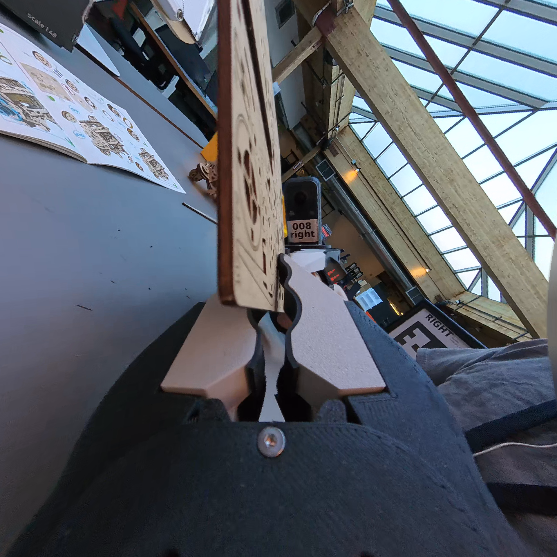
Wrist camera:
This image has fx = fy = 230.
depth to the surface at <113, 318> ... 0.13 m
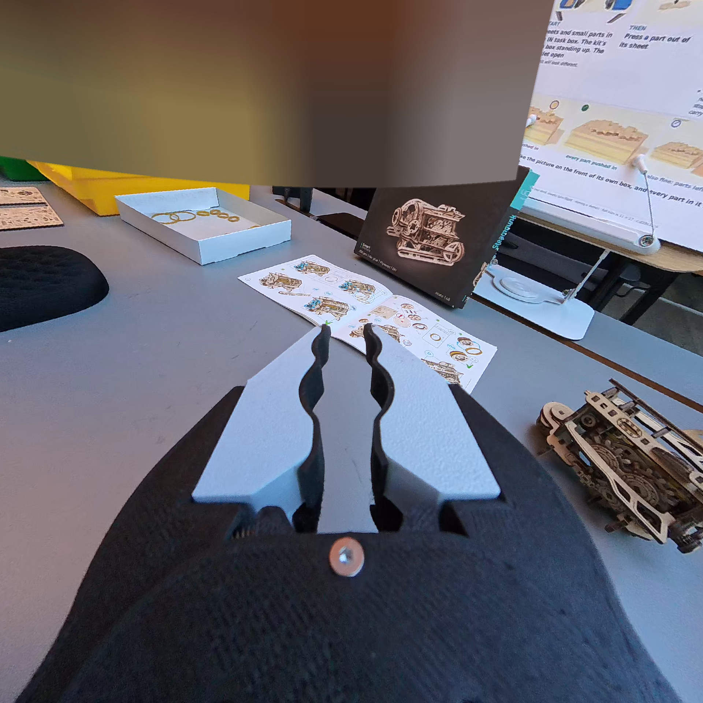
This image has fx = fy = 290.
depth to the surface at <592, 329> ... 0.44 m
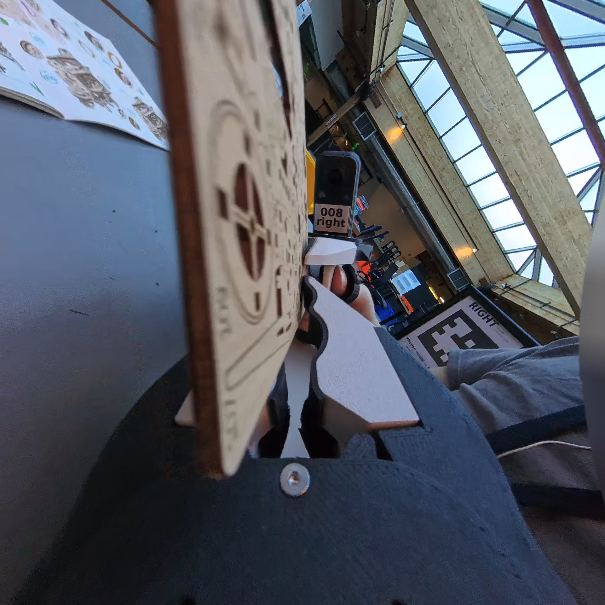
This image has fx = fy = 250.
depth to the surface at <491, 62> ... 3.28 m
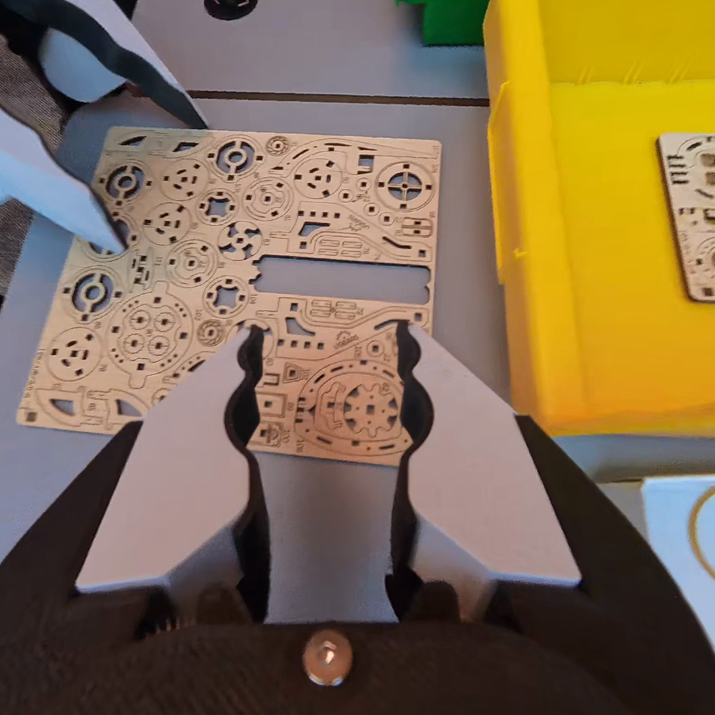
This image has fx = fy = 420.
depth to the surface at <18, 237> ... 1.05 m
